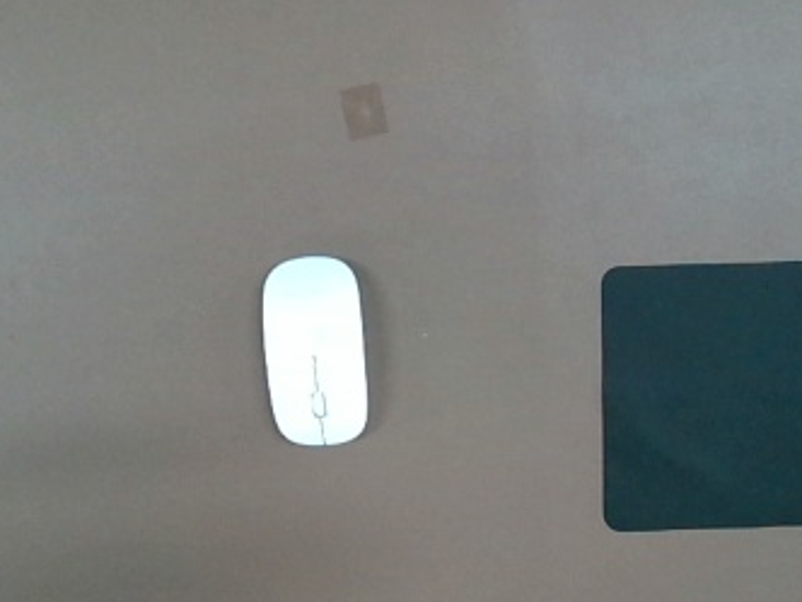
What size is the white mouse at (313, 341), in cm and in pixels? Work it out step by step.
Physical size ≈ 11.2 cm
Endpoints: (307, 256), (322, 444)
Size in pixels = sqrt((322 - 307)^2 + (444 - 256)^2) = 189 px
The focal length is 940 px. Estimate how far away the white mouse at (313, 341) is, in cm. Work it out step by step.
Distance from the camera = focal length * physical size / size in pixels = 940 * 11.2 / 189 = 55.7 cm
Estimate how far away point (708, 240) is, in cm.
55.4
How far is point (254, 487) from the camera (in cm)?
57.1
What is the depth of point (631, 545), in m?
0.573
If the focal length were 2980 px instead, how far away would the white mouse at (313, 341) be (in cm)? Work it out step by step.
Distance from the camera = focal length * physical size / size in pixels = 2980 * 11.2 / 189 = 176.6 cm
